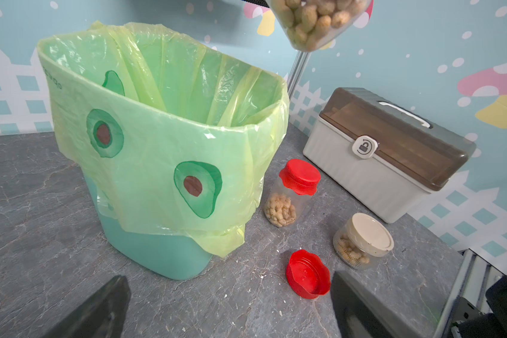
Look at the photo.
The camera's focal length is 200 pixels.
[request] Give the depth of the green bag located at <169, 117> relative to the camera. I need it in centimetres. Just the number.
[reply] 12.5
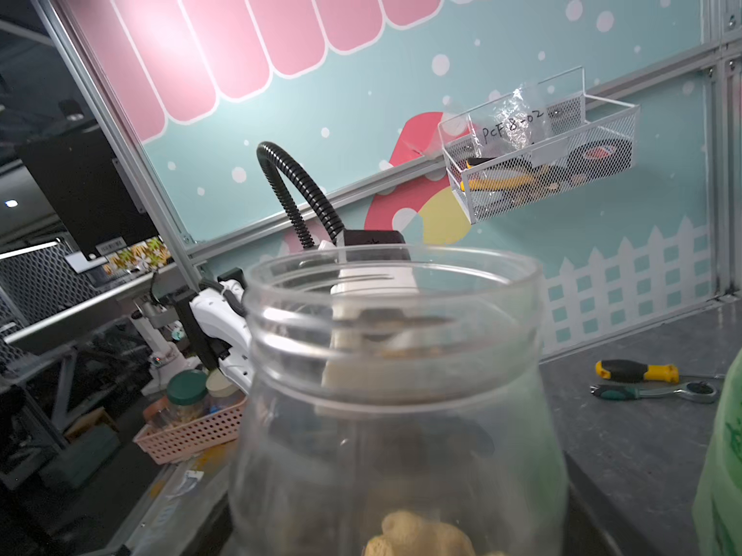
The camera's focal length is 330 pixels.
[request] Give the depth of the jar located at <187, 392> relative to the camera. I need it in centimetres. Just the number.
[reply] 70.8
